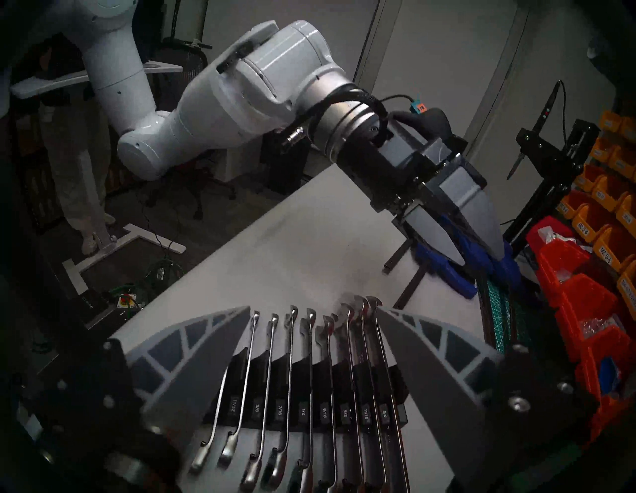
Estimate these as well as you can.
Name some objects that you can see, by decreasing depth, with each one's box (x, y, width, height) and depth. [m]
1. black office chair: [146, 40, 90, 180]; 1.319 m
2. blue clamp: [415, 244, 62, 55]; 0.394 m
3. green cutting mat: [487, 280, 83, 88]; 0.369 m

